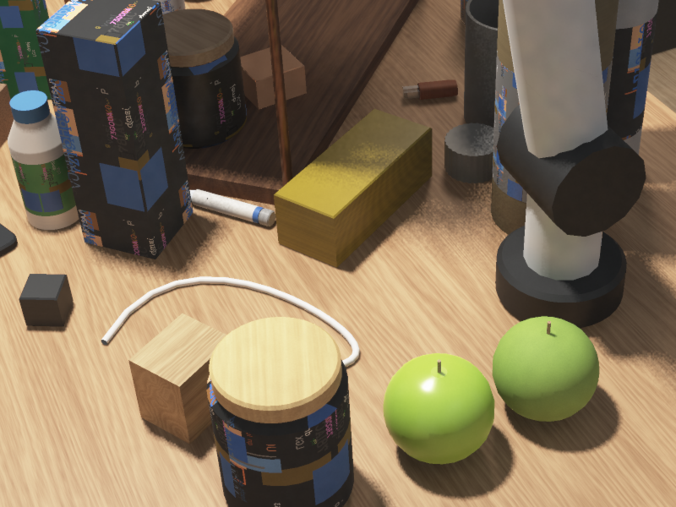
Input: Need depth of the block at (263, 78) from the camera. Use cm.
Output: Along the camera's viewing axis, the block at (263, 78) is 114.8 centimeters out.
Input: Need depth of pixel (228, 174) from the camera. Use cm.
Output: Along the camera's viewing axis, pixel (228, 174) is 108.8 centimeters out.
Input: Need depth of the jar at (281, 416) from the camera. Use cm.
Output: Along the camera's viewing axis, the jar at (281, 416) is 73.7 centimeters out.
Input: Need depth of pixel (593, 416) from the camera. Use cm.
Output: Along the camera's viewing axis, pixel (593, 416) is 87.3 centimeters out.
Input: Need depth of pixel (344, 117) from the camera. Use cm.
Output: Along the camera's viewing axis, pixel (344, 117) is 117.2 centimeters out.
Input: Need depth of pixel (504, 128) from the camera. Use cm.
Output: Along the camera's viewing axis, pixel (504, 128) is 90.6 centimeters out.
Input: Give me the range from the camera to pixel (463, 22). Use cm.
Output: From the viewpoint of this photo, pixel (463, 22) is 129.7 centimeters away.
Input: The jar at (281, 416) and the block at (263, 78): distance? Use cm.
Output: Straight-line distance, the jar at (281, 416) to the block at (263, 78): 48.7 centimeters.
